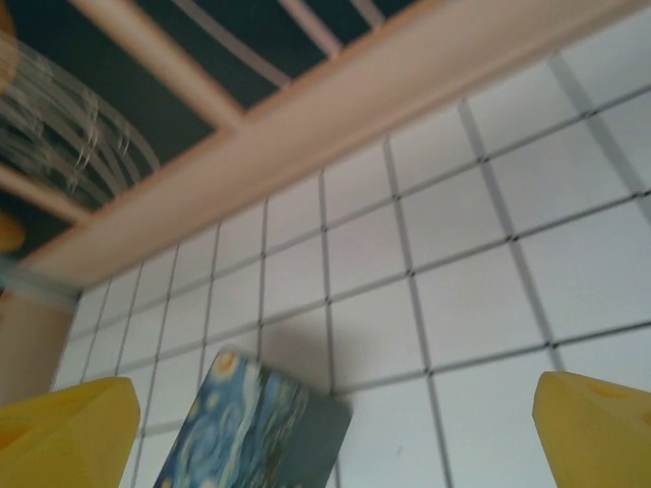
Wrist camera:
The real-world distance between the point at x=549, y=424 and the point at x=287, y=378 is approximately 276 mm.
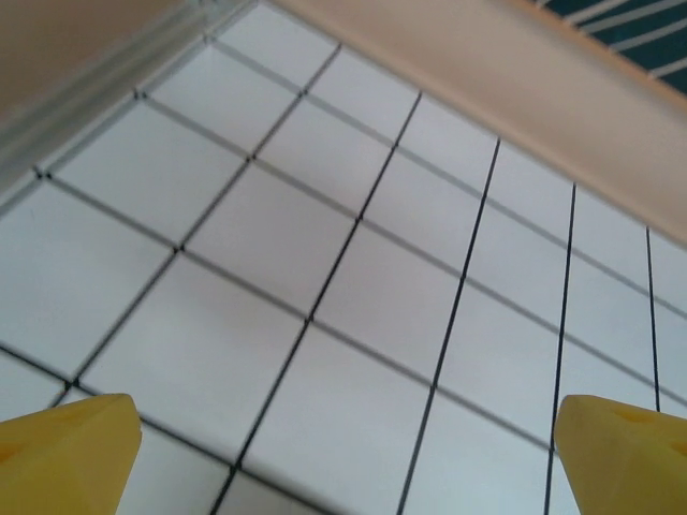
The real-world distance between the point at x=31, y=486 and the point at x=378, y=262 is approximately 281 mm.
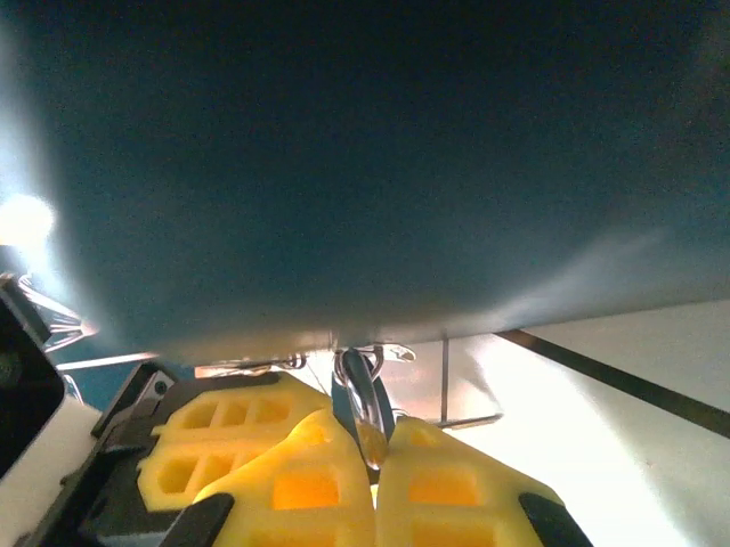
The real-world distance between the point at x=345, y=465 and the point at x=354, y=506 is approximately 11 mm.
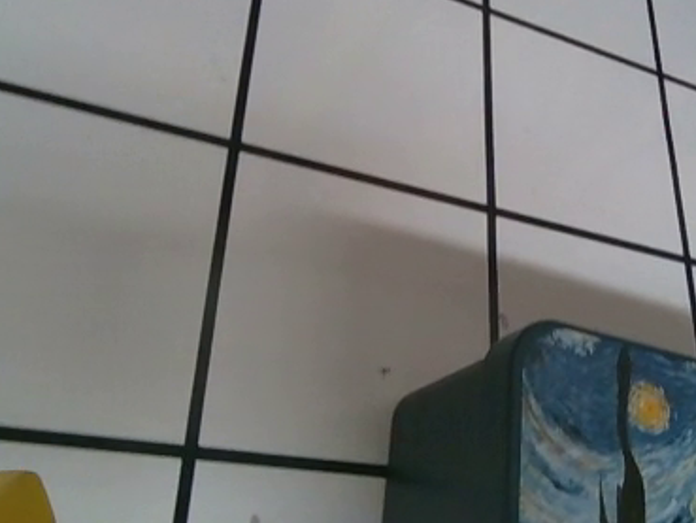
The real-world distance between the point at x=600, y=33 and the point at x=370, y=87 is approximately 137 mm.
